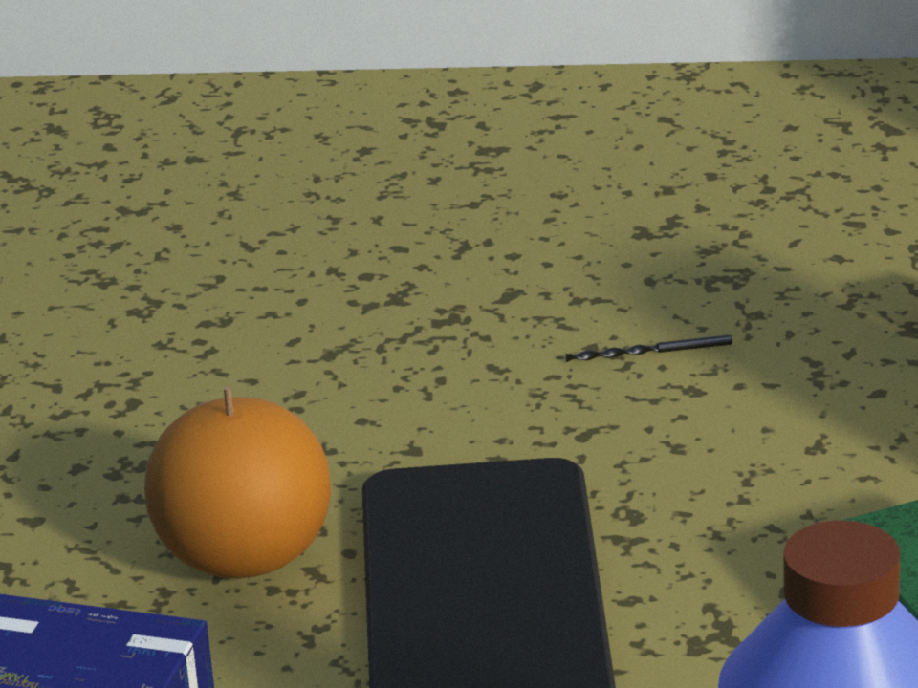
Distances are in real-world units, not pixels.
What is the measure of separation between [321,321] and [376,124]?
168 millimetres

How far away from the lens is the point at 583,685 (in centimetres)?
102.0

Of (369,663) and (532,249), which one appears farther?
(532,249)

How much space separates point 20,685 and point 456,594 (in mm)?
157

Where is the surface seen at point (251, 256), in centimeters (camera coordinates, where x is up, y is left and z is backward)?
(3.5, 8.2, -129.3)

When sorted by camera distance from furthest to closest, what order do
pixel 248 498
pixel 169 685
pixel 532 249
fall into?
1. pixel 532 249
2. pixel 248 498
3. pixel 169 685

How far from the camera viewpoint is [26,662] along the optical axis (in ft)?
3.267

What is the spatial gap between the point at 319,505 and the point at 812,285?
0.850 feet

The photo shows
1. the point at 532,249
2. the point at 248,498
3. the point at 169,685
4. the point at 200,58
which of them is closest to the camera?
the point at 169,685

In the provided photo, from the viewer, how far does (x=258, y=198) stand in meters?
1.336

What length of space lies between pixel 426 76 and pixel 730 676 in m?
0.605

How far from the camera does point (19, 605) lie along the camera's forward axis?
1.023 m

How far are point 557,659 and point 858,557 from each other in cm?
21.0

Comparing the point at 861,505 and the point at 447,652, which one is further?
the point at 861,505

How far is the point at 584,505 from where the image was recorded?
1109mm

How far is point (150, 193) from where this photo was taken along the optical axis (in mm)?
1345

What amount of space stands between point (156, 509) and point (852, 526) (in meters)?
0.302

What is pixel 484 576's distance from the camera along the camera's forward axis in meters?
1.076

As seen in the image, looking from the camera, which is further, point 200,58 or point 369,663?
point 200,58

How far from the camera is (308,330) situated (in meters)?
1.240

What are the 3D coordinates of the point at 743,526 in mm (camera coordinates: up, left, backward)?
(-62, -97, -1108)

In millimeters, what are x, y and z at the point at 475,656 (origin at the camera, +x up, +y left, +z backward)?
(-100, -5, -1037)

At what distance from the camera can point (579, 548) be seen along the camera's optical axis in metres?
1.087
